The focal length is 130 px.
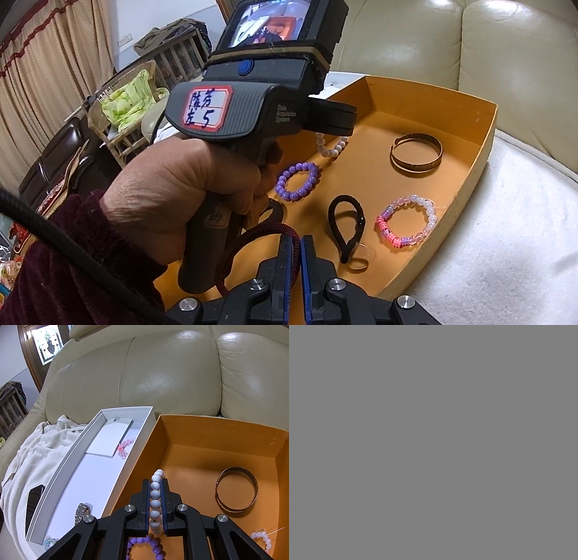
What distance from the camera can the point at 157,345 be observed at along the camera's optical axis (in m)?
0.267

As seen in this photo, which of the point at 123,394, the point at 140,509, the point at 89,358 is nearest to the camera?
the point at 140,509

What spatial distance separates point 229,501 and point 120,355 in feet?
1.310

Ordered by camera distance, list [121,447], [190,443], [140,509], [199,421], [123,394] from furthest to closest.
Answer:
[123,394] > [121,447] > [190,443] > [199,421] > [140,509]

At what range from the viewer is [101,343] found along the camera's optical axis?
15.19 inches

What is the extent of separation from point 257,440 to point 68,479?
0.324m

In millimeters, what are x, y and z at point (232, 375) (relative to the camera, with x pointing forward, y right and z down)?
(213, 190, -152)

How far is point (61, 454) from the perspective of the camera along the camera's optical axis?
0.943 ft

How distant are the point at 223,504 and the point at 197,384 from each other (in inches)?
9.20

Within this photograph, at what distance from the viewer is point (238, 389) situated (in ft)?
0.695

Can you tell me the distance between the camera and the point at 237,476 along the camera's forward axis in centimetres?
14.0

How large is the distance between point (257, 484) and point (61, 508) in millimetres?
306

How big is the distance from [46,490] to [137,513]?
0.198m

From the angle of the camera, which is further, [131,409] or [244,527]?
[131,409]

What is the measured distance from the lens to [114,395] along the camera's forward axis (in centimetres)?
30.5

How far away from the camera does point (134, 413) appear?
0.275m

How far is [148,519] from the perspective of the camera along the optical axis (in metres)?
0.070

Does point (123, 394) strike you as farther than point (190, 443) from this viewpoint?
Yes

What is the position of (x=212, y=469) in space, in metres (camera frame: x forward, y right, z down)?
(0.162, 0.095, 0.037)

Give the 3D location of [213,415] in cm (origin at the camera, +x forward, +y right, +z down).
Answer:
(27.0, 15.8, -6.4)

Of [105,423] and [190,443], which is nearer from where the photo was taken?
[190,443]

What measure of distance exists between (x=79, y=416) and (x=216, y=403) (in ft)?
1.269

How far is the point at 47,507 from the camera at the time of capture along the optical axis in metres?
0.164
